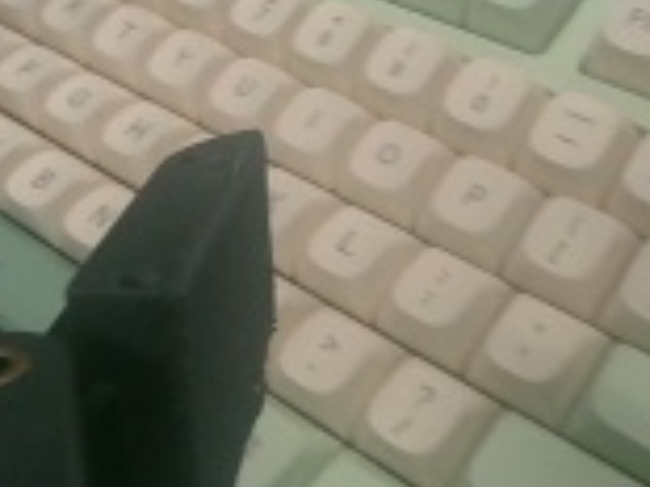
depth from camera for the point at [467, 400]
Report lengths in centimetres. ~14.1 cm
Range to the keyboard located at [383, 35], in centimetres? ~18.6 cm
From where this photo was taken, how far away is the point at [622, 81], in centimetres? ~16.6 cm
